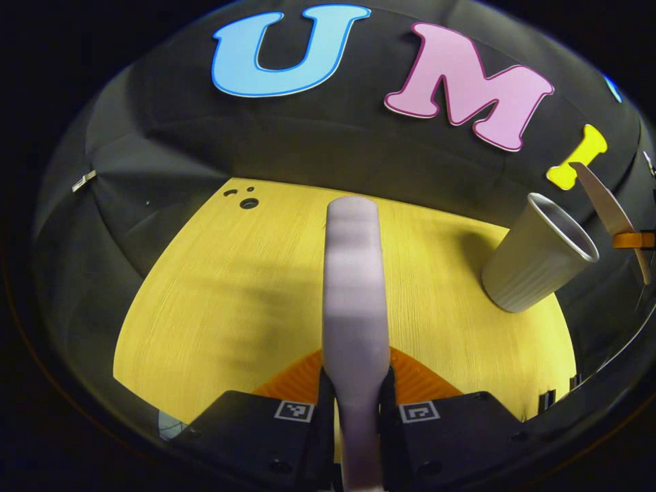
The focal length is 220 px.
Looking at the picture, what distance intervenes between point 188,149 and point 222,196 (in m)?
0.220

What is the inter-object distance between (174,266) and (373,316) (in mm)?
481

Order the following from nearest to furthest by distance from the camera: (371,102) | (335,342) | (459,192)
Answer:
(335,342) → (371,102) → (459,192)

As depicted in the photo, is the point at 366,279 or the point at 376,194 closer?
the point at 366,279

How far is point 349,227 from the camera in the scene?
12.9 centimetres

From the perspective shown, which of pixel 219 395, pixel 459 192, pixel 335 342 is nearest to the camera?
pixel 335 342

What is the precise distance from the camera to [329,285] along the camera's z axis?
0.116m

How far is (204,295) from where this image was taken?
366 millimetres

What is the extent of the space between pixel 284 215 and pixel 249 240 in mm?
121

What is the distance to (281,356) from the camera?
0.983ft

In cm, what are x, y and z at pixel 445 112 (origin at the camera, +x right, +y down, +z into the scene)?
(22.5, -31.4, 31.7)

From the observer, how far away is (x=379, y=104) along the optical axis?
13.53 inches

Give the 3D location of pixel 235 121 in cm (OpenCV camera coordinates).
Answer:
(-24.4, -35.0, 43.1)

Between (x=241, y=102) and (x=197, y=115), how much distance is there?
0.153 meters

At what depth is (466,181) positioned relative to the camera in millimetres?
464

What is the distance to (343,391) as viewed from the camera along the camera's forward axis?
0.285 feet

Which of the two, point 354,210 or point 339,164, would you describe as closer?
point 354,210

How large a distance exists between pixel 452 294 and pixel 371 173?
39.0cm

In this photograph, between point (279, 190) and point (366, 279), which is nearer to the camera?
point (366, 279)

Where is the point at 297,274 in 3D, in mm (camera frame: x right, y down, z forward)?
(-60, 62, 420)

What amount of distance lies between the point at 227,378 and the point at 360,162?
0.587 metres

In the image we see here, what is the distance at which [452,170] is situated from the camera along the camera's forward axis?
1.477 feet

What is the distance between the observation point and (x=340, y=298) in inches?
4.34
